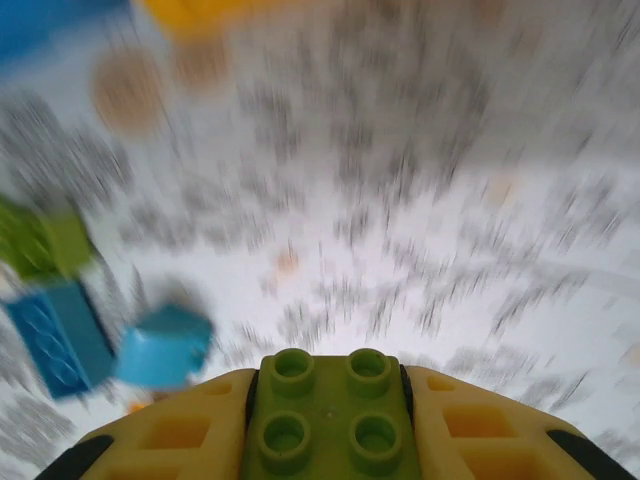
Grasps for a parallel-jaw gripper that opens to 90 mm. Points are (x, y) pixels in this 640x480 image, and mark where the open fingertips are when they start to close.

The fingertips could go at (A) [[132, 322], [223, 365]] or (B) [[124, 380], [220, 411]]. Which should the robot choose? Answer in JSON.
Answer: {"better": "A", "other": "misses"}

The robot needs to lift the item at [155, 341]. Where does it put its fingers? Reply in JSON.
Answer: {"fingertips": [[174, 392], [201, 300]]}

